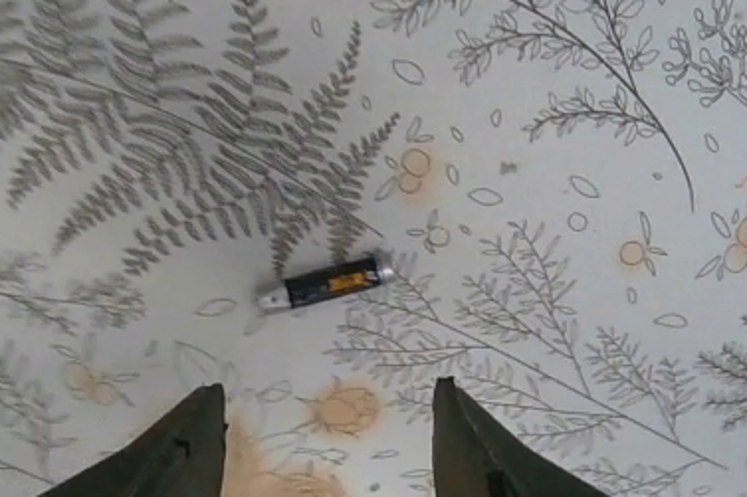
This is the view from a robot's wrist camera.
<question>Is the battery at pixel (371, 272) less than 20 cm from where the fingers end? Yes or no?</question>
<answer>yes</answer>
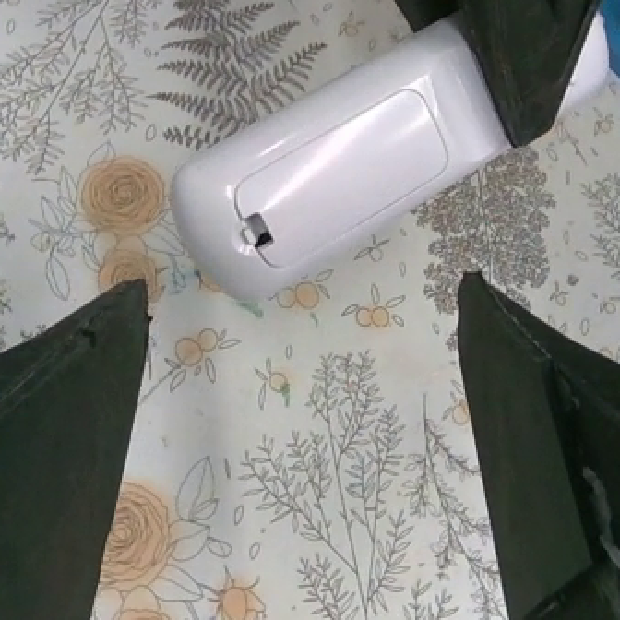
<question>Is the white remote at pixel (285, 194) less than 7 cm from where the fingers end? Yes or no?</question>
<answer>yes</answer>
